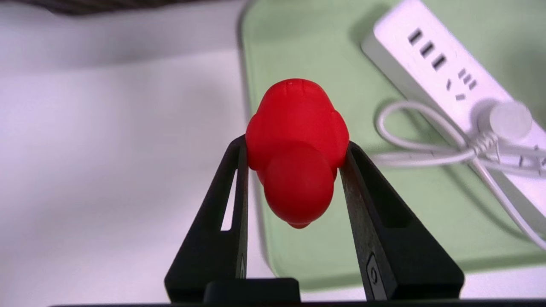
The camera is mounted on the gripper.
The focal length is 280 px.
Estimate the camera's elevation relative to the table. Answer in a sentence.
It's 25.4 centimeters up.
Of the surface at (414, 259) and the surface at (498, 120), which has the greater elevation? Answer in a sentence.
The surface at (414, 259) is higher.
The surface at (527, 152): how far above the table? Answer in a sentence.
Its height is 3.8 centimeters.
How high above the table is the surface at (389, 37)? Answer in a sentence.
Its height is 3.2 centimeters.
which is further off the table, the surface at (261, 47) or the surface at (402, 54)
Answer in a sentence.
It's the surface at (402, 54).
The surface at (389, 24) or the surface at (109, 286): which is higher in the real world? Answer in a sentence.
The surface at (389, 24) is higher.
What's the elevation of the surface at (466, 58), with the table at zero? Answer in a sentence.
Its height is 3.3 centimeters.
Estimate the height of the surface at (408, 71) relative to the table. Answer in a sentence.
It's 3.0 centimeters up.
